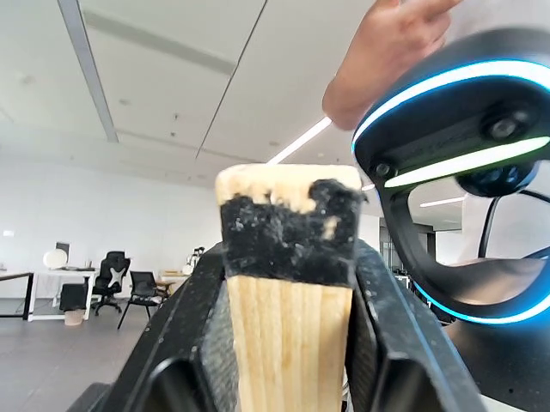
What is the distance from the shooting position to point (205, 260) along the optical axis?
72 millimetres

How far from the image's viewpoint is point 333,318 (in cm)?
6.2

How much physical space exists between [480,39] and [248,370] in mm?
146

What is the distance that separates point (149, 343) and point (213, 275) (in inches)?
0.77

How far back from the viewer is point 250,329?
0.216ft

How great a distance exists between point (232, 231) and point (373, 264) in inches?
1.48

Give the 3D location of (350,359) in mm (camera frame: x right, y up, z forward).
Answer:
(17, -35, 66)

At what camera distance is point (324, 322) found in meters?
0.06

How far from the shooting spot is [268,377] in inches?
2.77

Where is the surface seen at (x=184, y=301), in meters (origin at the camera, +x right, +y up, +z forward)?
(-0.023, -0.018, 0.061)

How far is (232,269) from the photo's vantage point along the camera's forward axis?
2.43 inches

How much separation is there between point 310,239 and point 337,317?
20 mm

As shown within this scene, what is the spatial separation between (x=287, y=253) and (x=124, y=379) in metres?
0.04

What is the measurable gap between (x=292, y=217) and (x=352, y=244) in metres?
0.01

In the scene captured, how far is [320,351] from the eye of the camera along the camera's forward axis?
0.215ft

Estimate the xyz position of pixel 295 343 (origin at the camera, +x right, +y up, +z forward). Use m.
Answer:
(0.003, -0.030, 0.065)

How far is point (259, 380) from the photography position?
2.81 inches

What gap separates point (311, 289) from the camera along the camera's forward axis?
6.0 centimetres
